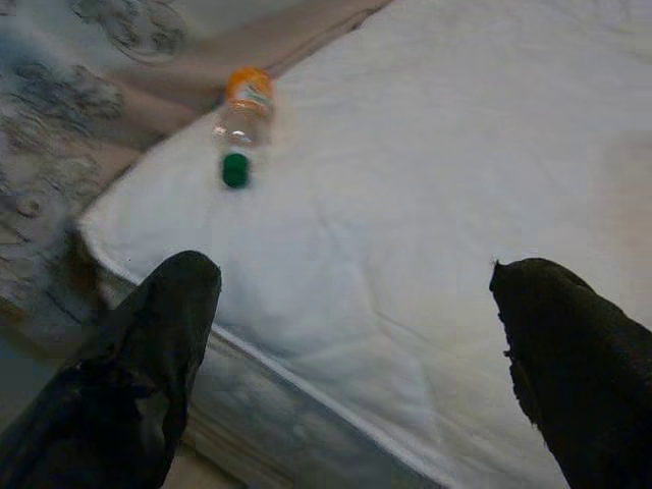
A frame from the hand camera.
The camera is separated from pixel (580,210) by 0.355 metres.
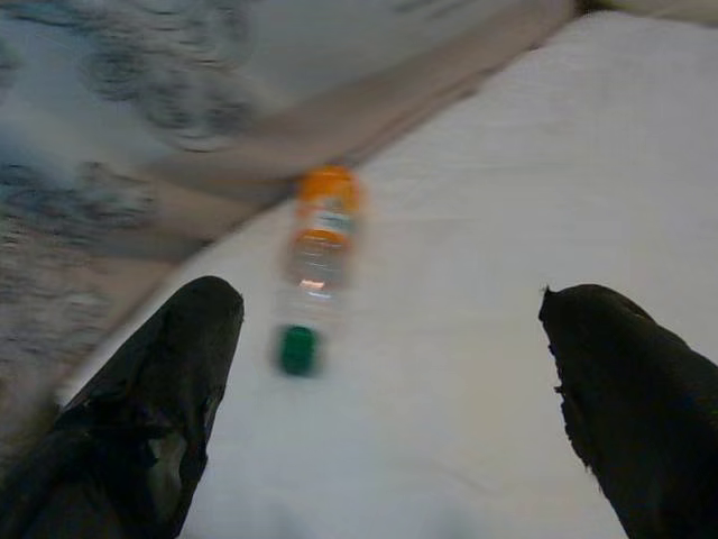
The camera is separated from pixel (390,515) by 0.244 metres.
